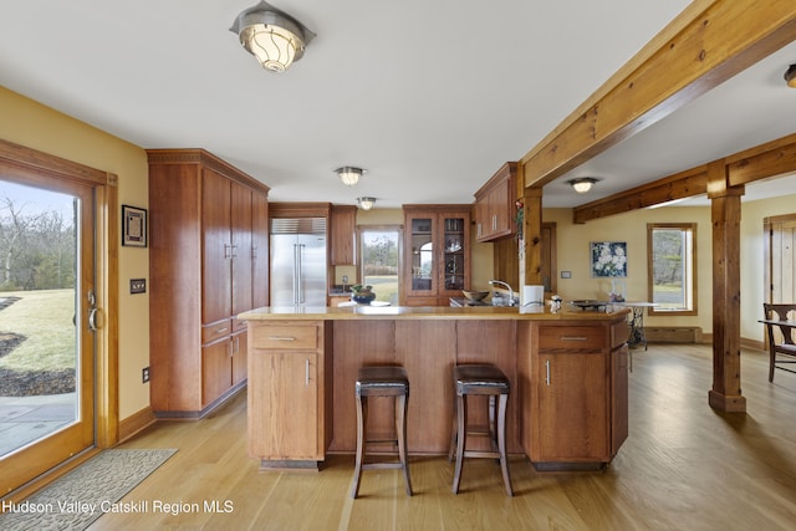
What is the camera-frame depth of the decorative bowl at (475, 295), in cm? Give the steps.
Edge pixels: (462, 292), (489, 293)
Real span parallel to the image plane ≈ 35.8 cm
Span in pixels = sqrt((489 - 462)^2 + (293 - 292)^2) = 27 px
Focal length ≈ 360 px
Depth = focal length * real span / span in pixels = 360 * 35.8 / 27 = 477.3 cm
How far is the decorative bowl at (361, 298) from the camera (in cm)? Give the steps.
Edge pixels: (351, 297), (375, 298)
Real span parallel to the image plane ≈ 21.4 cm
Span in pixels = sqrt((375 - 351)^2 + (298 - 297)^2) = 24 px
Depth = focal length * real span / span in pixels = 360 * 21.4 / 24 = 321.0 cm
